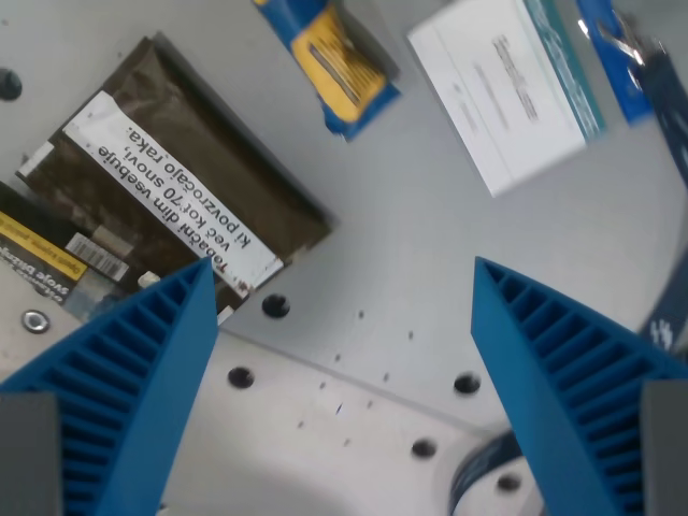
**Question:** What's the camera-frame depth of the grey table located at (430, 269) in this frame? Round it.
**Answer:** around 40 centimetres

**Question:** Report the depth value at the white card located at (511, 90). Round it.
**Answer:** around 36 centimetres

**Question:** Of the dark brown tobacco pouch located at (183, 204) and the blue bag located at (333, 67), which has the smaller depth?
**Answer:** the blue bag

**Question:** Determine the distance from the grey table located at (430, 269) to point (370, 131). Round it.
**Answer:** around 9 centimetres

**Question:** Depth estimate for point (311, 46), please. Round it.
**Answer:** around 32 centimetres

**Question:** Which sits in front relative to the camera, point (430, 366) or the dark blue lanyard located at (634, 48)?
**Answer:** the dark blue lanyard located at (634, 48)

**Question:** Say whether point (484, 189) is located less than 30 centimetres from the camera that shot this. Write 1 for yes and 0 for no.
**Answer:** 0

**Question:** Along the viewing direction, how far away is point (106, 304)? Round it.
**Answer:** around 38 centimetres

